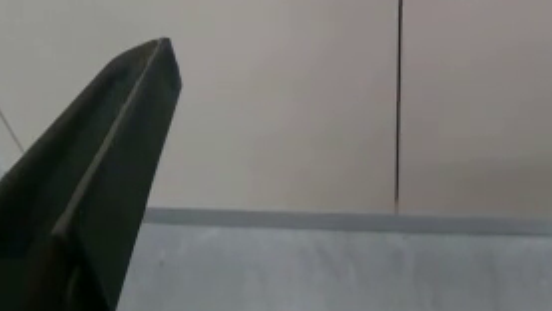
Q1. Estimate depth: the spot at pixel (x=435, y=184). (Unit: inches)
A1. 26.3 inches

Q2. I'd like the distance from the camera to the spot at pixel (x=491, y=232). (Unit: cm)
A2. 79.7 centimetres

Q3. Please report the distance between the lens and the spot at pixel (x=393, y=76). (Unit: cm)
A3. 55.6 centimetres

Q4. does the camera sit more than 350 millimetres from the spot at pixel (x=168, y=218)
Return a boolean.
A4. true

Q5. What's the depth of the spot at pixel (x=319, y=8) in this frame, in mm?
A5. 510 millimetres

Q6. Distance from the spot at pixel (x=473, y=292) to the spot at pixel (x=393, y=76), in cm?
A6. 33.3 centimetres

